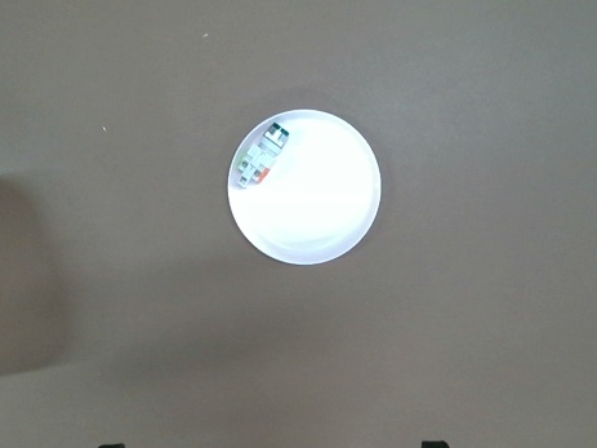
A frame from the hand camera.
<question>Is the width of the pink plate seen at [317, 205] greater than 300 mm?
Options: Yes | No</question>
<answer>No</answer>
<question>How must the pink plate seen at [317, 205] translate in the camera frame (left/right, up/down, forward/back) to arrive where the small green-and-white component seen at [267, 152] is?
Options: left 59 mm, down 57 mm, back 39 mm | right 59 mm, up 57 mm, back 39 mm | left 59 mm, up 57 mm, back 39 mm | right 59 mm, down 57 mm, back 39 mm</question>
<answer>left 59 mm, up 57 mm, back 39 mm</answer>
